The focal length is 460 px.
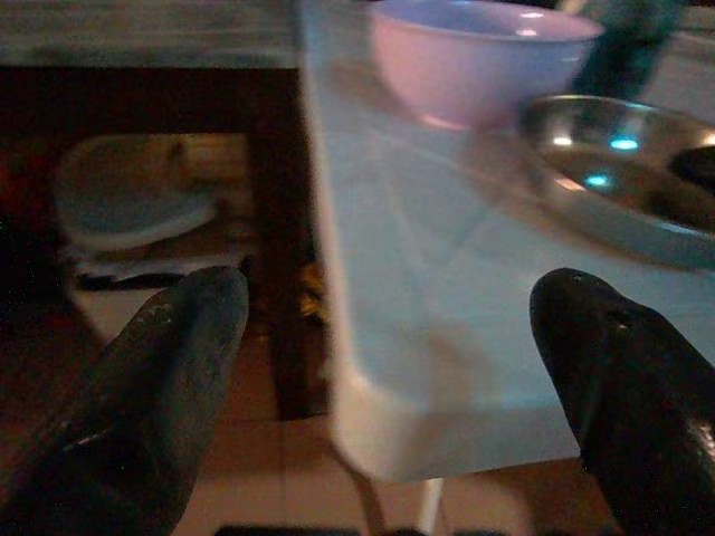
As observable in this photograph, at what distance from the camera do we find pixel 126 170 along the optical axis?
3.029ft

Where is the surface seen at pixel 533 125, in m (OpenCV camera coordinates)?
(0.095, -0.079, 0.252)

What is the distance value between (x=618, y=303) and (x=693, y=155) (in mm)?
217

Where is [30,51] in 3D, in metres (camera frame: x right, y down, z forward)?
(-0.280, -0.182, 0.379)

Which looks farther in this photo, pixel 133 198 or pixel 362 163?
pixel 133 198

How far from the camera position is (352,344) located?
0.478 ft

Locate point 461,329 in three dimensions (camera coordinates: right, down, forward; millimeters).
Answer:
(33, 21, 149)

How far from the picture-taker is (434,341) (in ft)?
0.478

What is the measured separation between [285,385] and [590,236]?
2.244 ft

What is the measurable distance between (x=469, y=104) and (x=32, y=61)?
0.373m

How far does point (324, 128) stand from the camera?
27.8 centimetres

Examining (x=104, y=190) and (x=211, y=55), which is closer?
(x=211, y=55)

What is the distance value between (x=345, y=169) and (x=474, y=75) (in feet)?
0.291

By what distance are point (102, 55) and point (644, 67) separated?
42.4 centimetres

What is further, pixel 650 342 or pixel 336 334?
pixel 336 334

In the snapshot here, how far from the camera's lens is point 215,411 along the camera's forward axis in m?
0.082

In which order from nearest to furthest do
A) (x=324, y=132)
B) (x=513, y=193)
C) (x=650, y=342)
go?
(x=650, y=342)
(x=513, y=193)
(x=324, y=132)

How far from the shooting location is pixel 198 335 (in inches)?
2.91

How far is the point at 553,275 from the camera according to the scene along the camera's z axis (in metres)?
0.098

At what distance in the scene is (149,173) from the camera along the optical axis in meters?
0.923

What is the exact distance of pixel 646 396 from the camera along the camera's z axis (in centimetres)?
6.4

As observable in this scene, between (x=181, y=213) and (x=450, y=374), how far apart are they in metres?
0.818

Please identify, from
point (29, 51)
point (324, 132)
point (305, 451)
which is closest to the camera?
point (324, 132)
